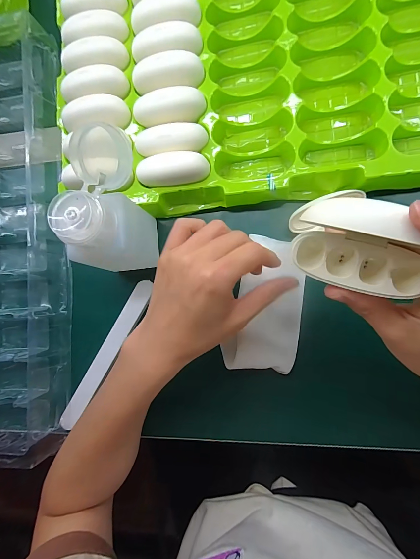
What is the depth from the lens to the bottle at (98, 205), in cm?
23.7
